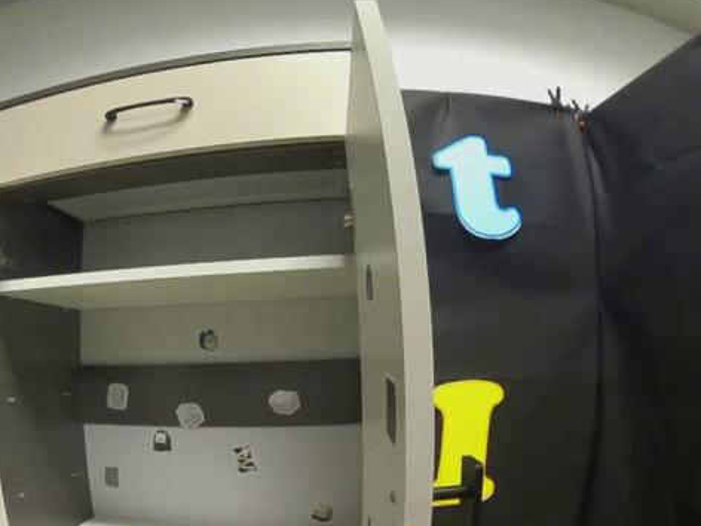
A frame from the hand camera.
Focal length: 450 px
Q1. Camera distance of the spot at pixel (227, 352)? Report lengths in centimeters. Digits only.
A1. 64

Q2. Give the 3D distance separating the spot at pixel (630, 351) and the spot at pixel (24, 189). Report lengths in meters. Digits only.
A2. 1.04

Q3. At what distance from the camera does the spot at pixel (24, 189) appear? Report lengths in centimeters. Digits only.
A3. 42

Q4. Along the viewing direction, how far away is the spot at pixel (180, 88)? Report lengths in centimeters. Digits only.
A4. 42

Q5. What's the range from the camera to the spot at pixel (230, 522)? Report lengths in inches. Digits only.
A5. 23

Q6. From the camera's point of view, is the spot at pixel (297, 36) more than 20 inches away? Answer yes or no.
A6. yes

